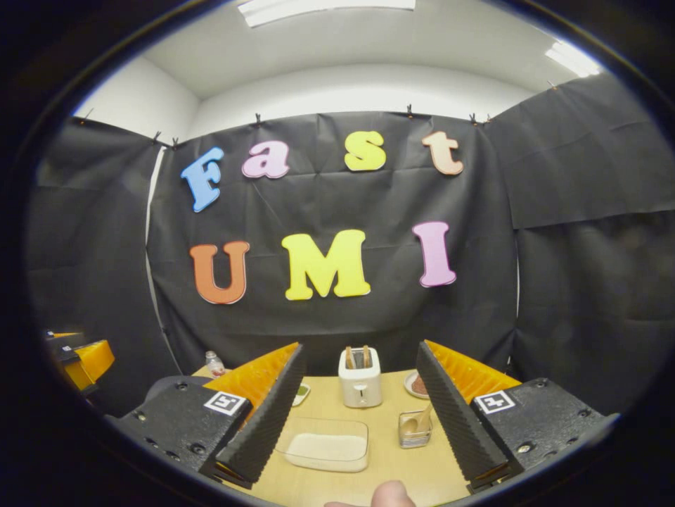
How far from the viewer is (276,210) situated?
39.06 inches

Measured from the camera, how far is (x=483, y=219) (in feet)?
3.085

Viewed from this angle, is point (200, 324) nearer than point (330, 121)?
Yes

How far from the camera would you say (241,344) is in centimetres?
90.3

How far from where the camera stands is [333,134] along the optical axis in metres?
1.041

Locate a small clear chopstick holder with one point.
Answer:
(414,428)

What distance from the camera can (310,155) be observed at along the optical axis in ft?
3.357

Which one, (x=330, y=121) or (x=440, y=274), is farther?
(x=330, y=121)

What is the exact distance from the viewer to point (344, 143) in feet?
3.392

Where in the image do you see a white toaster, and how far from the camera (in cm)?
[360,380], 54.3 cm

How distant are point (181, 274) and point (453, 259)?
126.8 centimetres

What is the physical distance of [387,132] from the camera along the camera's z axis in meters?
1.046

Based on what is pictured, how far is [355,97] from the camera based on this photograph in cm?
111.9

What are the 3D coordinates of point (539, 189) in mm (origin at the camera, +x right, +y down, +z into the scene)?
(984, -372, 728)

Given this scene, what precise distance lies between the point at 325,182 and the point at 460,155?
2.565 feet

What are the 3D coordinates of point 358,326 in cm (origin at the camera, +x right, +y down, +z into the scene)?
(8.4, 34.9, 90.5)

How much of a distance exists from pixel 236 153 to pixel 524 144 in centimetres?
156.0

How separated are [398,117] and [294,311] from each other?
1310 mm
